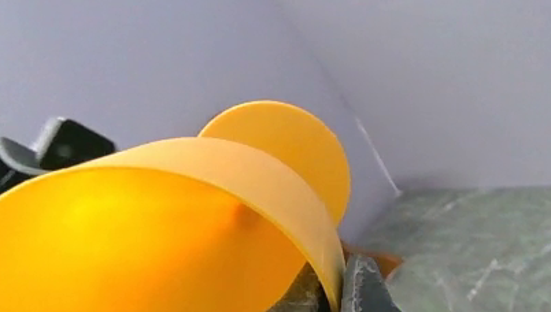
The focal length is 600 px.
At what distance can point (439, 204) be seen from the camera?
91.0 cm

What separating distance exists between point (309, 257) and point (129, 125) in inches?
28.59

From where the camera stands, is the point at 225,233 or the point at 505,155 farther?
the point at 505,155

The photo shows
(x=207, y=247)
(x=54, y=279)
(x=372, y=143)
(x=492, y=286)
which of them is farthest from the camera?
(x=372, y=143)

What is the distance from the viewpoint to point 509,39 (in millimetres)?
688

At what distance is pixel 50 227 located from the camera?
0.15 metres

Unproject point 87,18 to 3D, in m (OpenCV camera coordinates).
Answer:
(-0.230, -0.170, 0.799)

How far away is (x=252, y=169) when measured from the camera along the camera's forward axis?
138 millimetres

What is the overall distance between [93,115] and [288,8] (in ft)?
1.11

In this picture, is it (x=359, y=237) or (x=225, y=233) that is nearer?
(x=225, y=233)

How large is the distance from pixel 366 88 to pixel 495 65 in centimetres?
24.6

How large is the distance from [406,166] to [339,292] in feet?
2.95

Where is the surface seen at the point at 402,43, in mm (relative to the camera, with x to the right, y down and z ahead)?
(177, -156, 820)

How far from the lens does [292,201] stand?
135mm

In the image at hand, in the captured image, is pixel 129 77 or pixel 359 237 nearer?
pixel 129 77

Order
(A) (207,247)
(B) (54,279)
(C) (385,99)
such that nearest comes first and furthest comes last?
1. (B) (54,279)
2. (A) (207,247)
3. (C) (385,99)

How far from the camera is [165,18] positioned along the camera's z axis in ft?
2.80

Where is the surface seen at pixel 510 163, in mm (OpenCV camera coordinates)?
(335, 10, 811)

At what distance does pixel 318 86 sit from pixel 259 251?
2.635 ft

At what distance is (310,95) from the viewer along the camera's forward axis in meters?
0.97

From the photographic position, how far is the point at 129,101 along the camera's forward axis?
0.82m

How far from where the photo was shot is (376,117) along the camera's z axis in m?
0.97

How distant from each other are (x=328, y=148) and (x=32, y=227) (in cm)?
14.5
